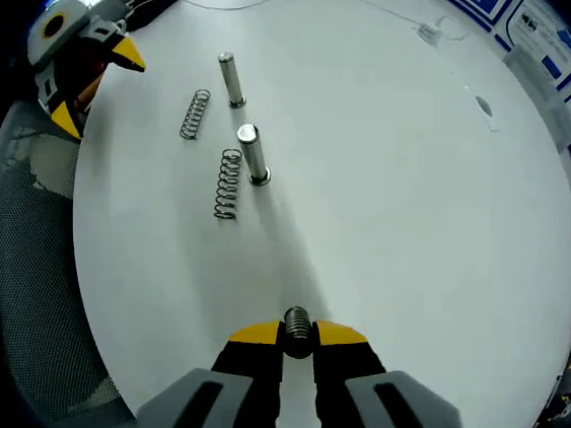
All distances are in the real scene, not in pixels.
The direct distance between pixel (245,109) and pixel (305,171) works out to 8.4cm.
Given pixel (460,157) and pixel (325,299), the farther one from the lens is pixel (460,157).
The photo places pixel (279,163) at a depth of 16.4cm.
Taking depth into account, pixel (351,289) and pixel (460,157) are 18.7cm apart.
